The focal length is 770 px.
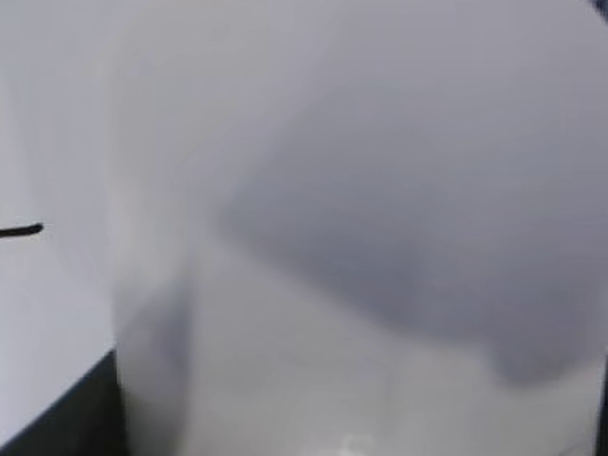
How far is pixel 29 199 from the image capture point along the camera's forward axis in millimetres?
181

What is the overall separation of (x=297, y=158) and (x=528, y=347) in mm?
36

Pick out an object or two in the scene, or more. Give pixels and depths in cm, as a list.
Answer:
- eraser [373, 284]: 9.2 cm

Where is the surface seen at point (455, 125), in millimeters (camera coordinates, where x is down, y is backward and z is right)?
(-11, -85, 17)

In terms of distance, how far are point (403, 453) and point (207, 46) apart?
0.186 ft

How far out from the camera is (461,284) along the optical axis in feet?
0.297

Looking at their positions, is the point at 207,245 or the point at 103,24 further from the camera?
the point at 103,24

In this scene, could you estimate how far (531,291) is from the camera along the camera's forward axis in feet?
0.296

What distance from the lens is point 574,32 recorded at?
0.082 m

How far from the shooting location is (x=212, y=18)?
85mm

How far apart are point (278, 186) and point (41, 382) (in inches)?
5.37

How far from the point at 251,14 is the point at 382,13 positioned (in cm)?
1.4

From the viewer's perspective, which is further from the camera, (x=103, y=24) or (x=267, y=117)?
(x=103, y=24)

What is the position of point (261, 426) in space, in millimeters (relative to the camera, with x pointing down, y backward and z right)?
(26, -101, -5)

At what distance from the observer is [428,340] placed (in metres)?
0.094

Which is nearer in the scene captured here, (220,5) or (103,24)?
(220,5)

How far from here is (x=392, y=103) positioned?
8.5 centimetres

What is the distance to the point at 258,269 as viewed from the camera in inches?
3.66
